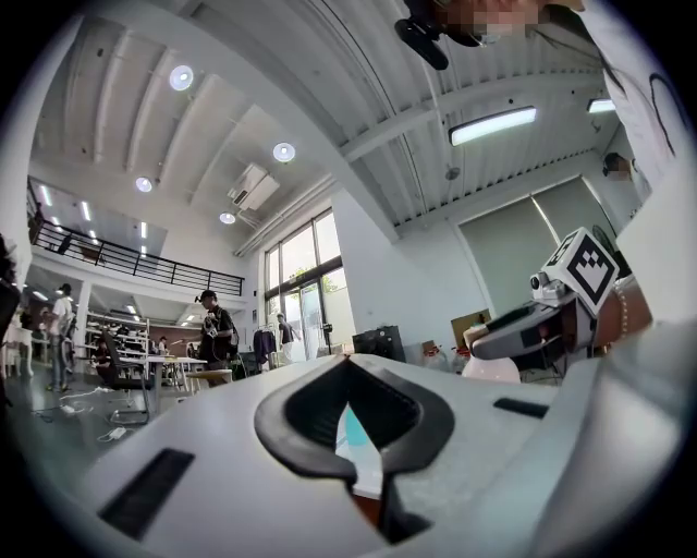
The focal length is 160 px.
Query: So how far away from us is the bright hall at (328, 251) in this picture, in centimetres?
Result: Roughly 463.8 centimetres from the viewpoint.
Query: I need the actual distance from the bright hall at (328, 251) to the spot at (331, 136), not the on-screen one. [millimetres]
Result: Close to 3370 millimetres.
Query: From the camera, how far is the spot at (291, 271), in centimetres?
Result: It's roughly 531.6 centimetres from the lens.
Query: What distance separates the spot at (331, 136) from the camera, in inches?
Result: Its depth is about 53.7 inches.
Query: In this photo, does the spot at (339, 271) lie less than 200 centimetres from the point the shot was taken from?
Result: Nope.
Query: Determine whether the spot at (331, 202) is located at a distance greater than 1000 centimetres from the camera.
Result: Nope.
